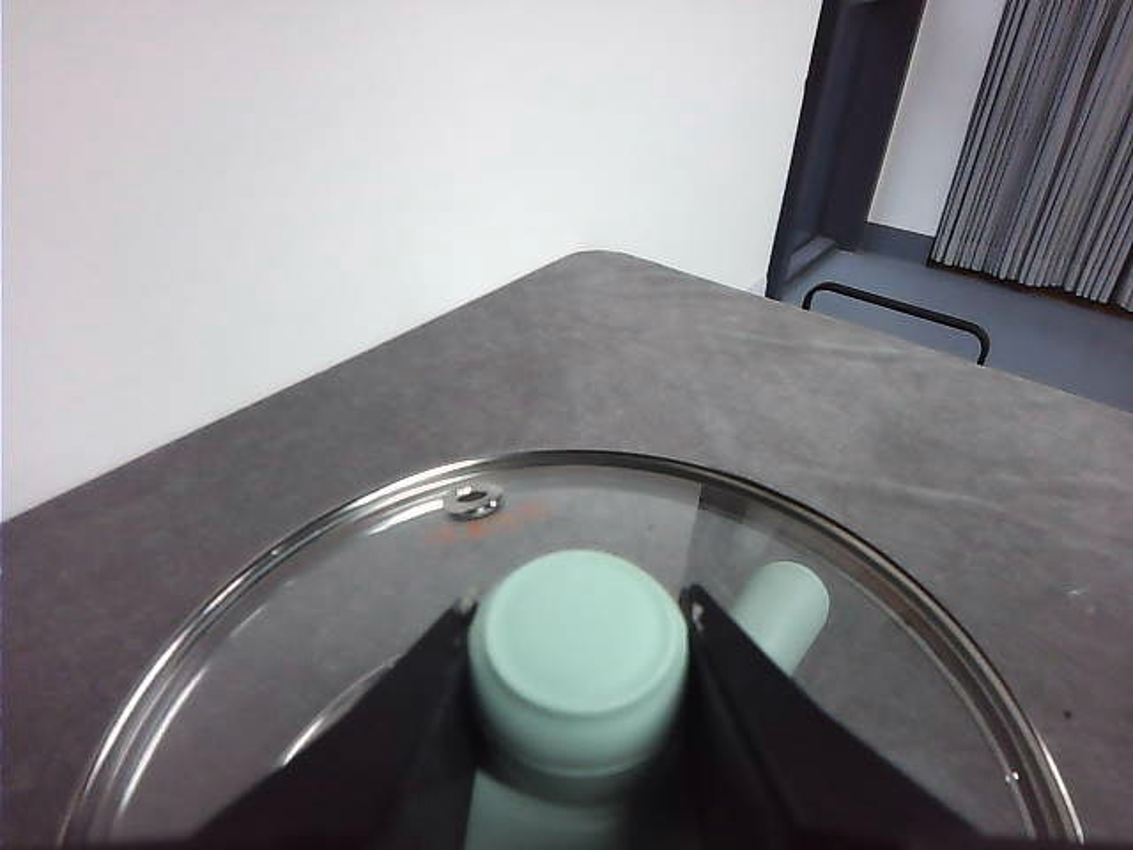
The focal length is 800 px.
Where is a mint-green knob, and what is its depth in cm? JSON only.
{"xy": [579, 638], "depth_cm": 10.7}
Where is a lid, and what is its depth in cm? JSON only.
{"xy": [292, 638], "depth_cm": 16.2}
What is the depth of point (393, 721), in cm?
8.5
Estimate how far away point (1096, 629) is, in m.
0.461
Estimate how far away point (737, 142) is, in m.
1.136
